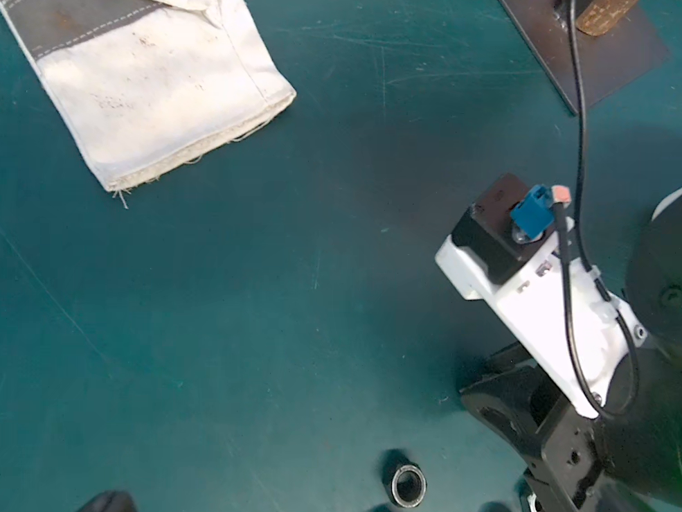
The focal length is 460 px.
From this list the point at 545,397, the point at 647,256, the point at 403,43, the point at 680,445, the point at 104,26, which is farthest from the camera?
the point at 403,43

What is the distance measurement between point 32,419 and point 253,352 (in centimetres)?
10.5

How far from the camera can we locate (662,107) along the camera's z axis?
0.377 meters

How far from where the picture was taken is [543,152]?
1.104ft

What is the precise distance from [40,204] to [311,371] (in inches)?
6.54

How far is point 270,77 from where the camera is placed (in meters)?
0.288

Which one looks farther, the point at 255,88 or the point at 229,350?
the point at 255,88

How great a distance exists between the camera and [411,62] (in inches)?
12.76

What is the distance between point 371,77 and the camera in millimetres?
314

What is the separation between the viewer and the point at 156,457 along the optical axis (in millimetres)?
243

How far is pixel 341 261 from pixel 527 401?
0.406 ft

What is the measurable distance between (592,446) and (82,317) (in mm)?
248

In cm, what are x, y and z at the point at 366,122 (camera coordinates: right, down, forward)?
(1.8, -8.3, 30.6)

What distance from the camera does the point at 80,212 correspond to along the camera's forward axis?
0.255 metres

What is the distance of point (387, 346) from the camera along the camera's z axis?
0.922 ft

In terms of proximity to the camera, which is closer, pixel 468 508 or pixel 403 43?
pixel 468 508

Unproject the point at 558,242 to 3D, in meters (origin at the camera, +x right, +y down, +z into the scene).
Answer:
(0.086, -0.005, 0.179)

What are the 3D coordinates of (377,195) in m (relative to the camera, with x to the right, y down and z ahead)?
(0.024, -0.037, 0.298)

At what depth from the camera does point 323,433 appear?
26.4 cm

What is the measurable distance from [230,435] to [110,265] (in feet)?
0.343

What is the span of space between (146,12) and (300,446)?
255 mm

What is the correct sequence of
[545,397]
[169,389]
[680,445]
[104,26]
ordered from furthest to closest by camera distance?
[104,26]
[169,389]
[545,397]
[680,445]

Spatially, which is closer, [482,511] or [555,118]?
[482,511]
